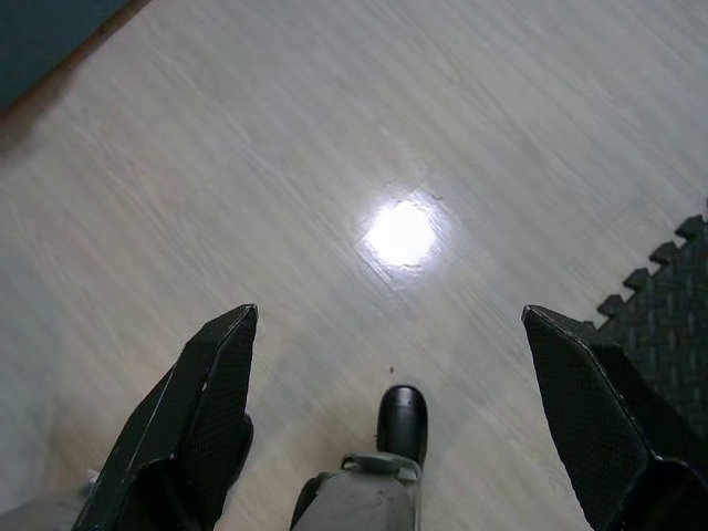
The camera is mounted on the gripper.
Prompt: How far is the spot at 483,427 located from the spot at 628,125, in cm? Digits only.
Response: 52.4

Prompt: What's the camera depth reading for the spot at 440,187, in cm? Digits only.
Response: 71.0

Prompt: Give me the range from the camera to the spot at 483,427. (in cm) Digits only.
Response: 65.4

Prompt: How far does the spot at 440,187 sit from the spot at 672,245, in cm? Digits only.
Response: 36.8

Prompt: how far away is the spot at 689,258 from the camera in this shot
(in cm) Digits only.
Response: 68.3

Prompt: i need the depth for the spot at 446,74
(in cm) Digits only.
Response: 72.6

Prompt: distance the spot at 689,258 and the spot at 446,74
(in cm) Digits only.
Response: 47.4

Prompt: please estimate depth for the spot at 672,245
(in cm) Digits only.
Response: 69.0

